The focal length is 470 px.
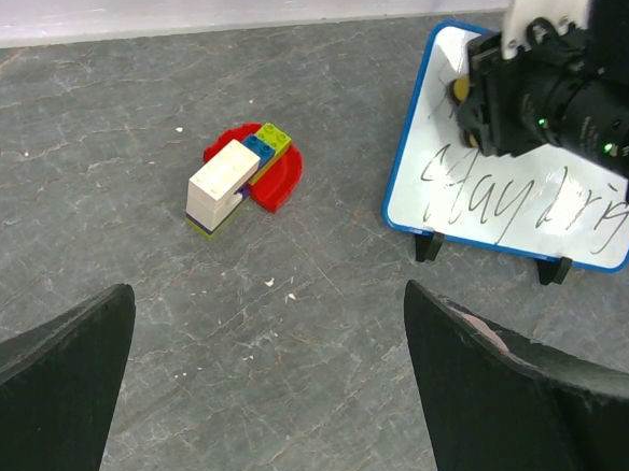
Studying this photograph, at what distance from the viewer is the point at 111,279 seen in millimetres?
412

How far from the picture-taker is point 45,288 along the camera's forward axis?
15.40 inches

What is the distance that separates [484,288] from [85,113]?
476mm

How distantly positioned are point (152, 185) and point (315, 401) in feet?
0.873

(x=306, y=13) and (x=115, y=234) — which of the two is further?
(x=306, y=13)

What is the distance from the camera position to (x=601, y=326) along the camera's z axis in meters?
0.551

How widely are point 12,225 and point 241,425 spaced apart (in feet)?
0.912

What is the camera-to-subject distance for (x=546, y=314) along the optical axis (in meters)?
0.536

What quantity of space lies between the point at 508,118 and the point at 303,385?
28.1 centimetres

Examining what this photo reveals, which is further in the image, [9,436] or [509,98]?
[509,98]

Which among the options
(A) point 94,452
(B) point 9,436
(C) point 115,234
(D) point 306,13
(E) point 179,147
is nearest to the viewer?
(B) point 9,436

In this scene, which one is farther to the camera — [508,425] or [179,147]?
[179,147]

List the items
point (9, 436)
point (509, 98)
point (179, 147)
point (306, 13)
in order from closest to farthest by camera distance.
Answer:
point (9, 436), point (509, 98), point (179, 147), point (306, 13)

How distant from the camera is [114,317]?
0.125 meters

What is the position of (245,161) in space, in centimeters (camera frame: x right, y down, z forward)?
(-6.4, -6.7, 41.9)

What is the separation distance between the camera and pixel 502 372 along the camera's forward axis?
89 mm

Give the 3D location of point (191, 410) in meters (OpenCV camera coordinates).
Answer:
(-0.104, 0.147, 0.383)

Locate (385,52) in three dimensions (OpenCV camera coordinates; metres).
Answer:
(0.098, -0.261, 0.670)

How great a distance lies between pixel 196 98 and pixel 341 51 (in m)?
0.227

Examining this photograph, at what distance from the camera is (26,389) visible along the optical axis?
0.258 feet

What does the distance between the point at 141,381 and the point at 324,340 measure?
0.170m

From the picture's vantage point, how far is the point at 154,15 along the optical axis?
565 mm

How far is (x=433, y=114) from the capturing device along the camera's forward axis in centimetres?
47.3
